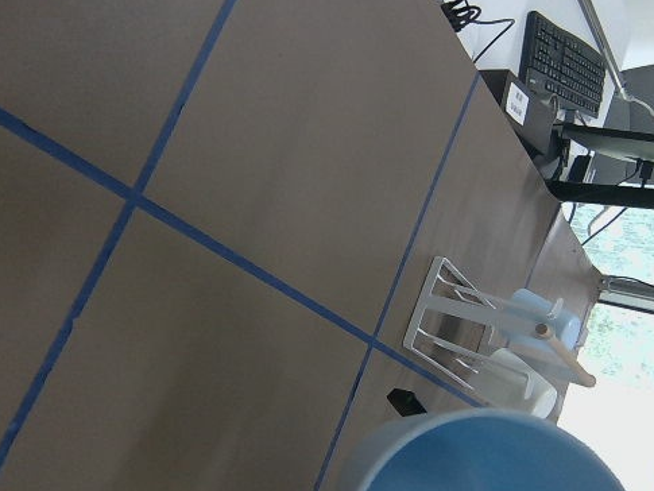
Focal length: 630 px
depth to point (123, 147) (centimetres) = 46.5
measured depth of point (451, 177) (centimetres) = 85.6
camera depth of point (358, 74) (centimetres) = 66.6
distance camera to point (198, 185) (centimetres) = 52.7
